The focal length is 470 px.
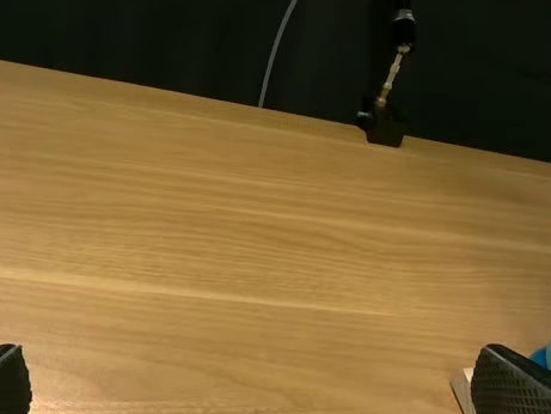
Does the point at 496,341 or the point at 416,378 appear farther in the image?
the point at 496,341

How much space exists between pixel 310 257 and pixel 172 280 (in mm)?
116

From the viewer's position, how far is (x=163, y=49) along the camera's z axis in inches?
25.24

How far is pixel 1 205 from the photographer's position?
330mm

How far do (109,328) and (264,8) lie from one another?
50.1cm

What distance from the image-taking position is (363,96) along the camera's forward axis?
71.8 centimetres

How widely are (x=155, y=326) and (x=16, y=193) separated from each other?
16.6cm

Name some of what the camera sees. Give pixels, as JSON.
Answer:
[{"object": "dark blue ring", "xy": [540, 355]}]

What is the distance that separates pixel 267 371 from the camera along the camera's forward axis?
0.276 m

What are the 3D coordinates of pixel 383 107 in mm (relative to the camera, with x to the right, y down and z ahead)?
(143, -134, 639)

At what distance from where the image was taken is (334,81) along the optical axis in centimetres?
69.6

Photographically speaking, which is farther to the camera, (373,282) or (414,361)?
(373,282)

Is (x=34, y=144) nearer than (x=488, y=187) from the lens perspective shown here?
Yes

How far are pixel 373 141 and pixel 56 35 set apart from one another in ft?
1.464

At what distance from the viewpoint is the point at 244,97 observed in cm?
69.3

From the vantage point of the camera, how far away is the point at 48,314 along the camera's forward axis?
26.6 cm

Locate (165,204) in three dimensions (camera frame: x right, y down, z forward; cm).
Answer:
(-9.2, -0.2, 38.6)

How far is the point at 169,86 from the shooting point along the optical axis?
670 mm
